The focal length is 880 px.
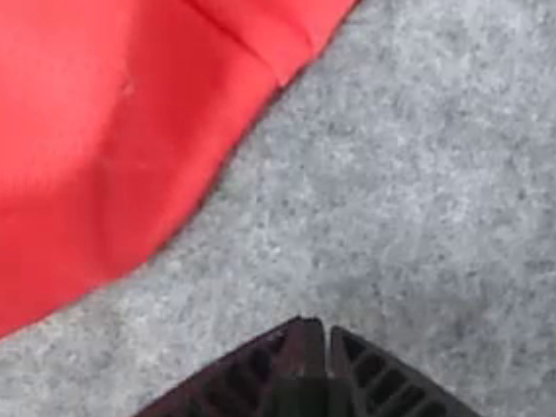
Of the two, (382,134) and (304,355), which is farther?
(382,134)

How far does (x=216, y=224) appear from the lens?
140mm

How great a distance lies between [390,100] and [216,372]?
0.053 m

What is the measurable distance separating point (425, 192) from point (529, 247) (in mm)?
19

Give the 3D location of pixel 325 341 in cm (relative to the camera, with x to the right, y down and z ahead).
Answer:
(0.7, 1.9, 12.8)

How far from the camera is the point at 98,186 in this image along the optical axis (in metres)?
0.127

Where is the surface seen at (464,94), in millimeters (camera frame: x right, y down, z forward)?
(30, -18, 139)

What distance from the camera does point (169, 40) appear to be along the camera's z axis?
137mm

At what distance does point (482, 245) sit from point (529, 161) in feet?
0.051

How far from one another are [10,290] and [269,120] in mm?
45

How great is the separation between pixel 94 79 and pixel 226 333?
1.69 inches

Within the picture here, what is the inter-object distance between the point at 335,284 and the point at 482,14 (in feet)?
0.163

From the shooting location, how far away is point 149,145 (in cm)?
13.2

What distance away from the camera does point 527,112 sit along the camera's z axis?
0.455ft

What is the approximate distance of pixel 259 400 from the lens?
0.363 ft

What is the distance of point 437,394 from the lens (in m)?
0.108

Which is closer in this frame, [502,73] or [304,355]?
[304,355]

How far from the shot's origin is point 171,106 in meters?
0.136

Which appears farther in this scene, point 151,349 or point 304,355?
point 151,349

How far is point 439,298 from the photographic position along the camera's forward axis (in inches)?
5.39

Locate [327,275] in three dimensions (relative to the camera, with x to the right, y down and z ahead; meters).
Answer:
(0.008, 0.010, 0.138)
